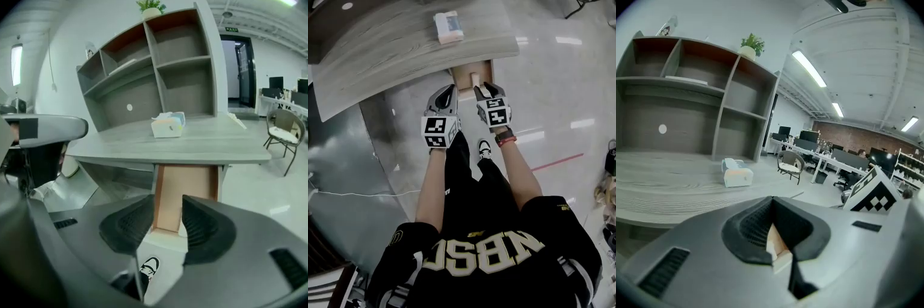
Input: How far into the scene is the surface at (167, 92), counting from the camera?
1: 89.0cm 2: 45.6cm 3: 173.8cm 4: 339.5cm
Output: 2: 45.6cm
Input: So how far away from us is the drawer @ (185, 190) in this picture?
1: 26.9cm 2: 40.8cm
Output: 1: 26.9cm
Input: How far from the surface at (202, 152) is the drawer @ (185, 190)?
1: 2.1cm 2: 4.1cm 3: 15.8cm 4: 8.0cm
Output: 3: 15.8cm
Input: distance the surface at (146, 72) and the surface at (192, 213)
1: 64.8cm 2: 97.2cm
Output: 1: 64.8cm
Input: How far apart, point to point, are the surface at (204, 110) and the surface at (209, 126)?
1: 44.6cm 2: 13.3cm 3: 24.3cm 4: 7.2cm
Output: 3: 24.3cm
Input: Check which of the surface at (202, 152) and the surface at (209, 126) is farther from the camera.
1: the surface at (209, 126) 2: the surface at (202, 152)
Output: 1: the surface at (209, 126)
Input: Give me the range from the camera to the surface at (192, 213).
1: 8.4cm 2: 4.7cm
Output: 1: 8.4cm
Input: How far from the camera would you say the surface at (146, 72) is?
1: 24.8cm 2: 74.8cm 3: 43.1cm
Output: 3: 43.1cm
